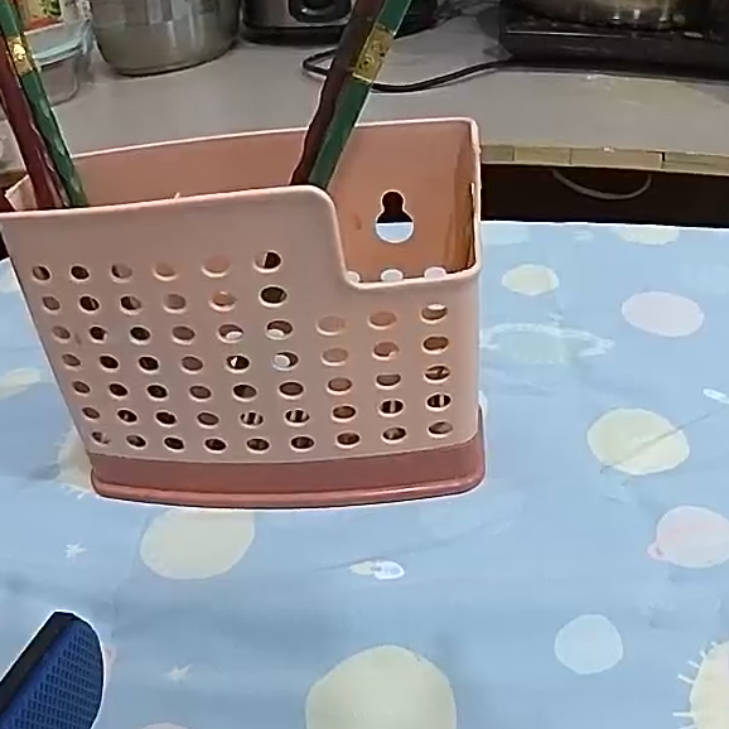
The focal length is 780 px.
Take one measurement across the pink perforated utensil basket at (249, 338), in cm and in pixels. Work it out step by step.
Physical span ≈ 15.9 cm
Edge pixels: (233, 136), (263, 506)
Span in pixels = √((263 - 233)² + (506 - 136)²) = 371 px
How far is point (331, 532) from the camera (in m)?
0.32
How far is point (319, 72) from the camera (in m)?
0.72
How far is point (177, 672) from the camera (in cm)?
27.0
